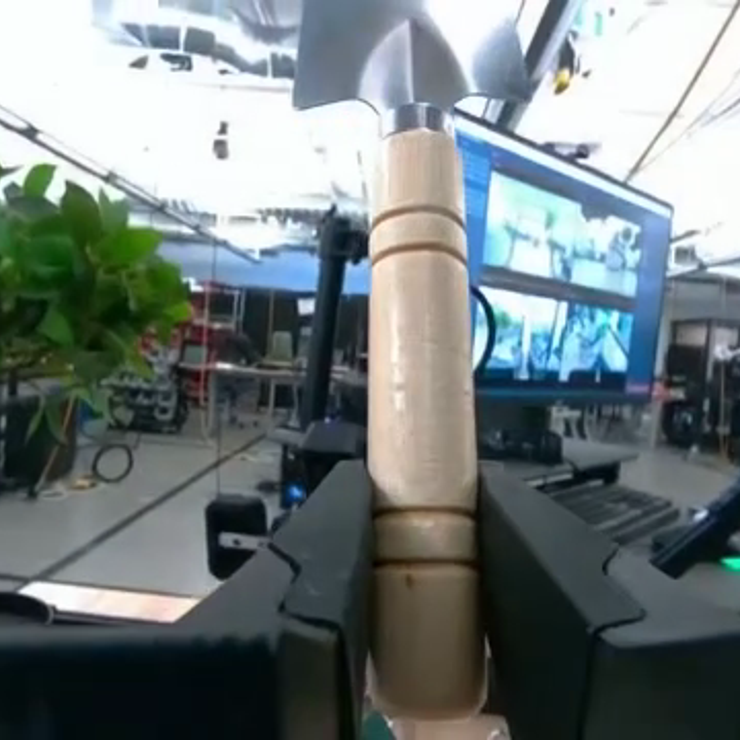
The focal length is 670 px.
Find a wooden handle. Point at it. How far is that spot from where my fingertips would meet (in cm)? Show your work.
Where the fingertips would meet: at (423, 492), depth ≈ 11.0 cm
Wooden handle: at (426, 648), depth ≈ 9.0 cm
Ahead = object depth - fingertip depth = 9.0 - 11.0 = -2.0 cm
Right of the fingertips ≈ -0.1 cm
Down from the fingertips ≈ 1.8 cm
Distance = √(ahead² + right² + down²) = √((-2.0)² + (-0.1)² + 1.8²) = 2.7 cm
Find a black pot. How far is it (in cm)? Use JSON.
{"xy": [1, 607], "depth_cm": 49.7}
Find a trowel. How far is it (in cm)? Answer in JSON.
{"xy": [403, 54], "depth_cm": 13.4}
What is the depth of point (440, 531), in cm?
9.4
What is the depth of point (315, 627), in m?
0.057
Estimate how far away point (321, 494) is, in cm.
9.0
